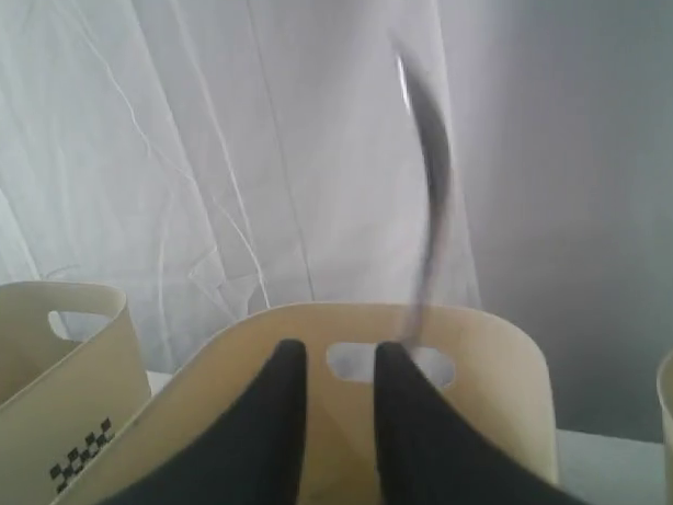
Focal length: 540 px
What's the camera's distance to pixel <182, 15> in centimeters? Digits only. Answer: 46.0
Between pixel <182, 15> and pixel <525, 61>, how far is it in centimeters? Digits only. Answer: 28.7
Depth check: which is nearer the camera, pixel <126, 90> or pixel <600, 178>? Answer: pixel <600, 178>
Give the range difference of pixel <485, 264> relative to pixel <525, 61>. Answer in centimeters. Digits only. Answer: 8.4
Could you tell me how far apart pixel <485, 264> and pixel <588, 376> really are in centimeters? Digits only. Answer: 12.8
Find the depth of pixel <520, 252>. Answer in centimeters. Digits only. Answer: 43.4
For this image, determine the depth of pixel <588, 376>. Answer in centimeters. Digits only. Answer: 46.1
